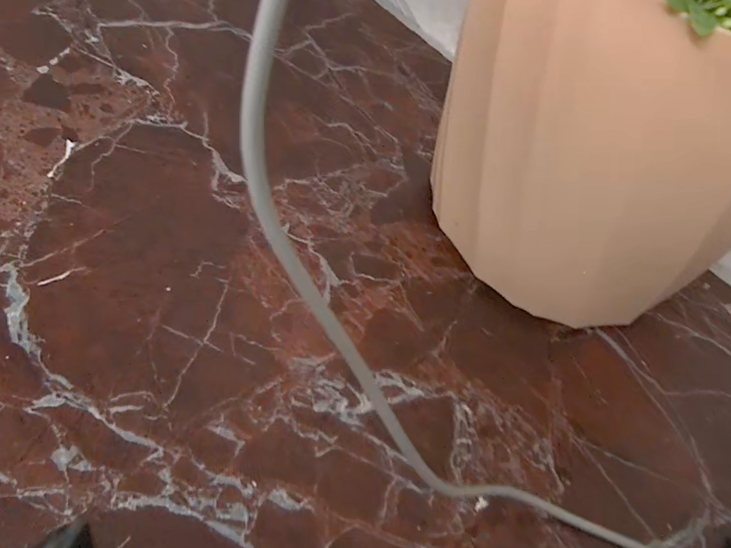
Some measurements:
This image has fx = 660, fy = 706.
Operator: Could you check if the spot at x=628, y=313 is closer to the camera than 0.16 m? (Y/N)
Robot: N
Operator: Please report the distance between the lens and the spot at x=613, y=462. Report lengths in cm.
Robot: I'd estimate 32.7 cm.
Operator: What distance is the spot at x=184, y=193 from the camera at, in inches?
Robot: The spot at x=184, y=193 sits about 14.0 in away.
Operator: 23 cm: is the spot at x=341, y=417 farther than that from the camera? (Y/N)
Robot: Y
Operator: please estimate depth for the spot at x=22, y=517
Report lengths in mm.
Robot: The spot at x=22, y=517 sits about 253 mm away.
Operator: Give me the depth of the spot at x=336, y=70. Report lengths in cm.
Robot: I'd say 45.6 cm.
